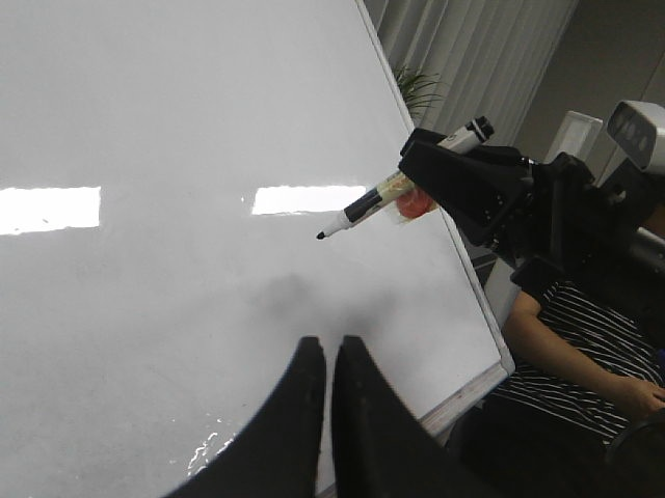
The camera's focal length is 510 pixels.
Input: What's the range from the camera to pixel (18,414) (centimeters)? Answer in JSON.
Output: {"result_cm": 22.5}
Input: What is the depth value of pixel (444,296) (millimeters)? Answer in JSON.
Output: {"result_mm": 555}
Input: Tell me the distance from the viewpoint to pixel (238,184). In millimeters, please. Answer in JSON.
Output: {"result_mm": 382}
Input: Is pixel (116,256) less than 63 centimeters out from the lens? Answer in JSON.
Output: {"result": true}
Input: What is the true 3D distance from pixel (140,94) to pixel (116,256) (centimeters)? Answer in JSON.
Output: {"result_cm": 11.8}
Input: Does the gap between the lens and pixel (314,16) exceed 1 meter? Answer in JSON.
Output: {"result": false}
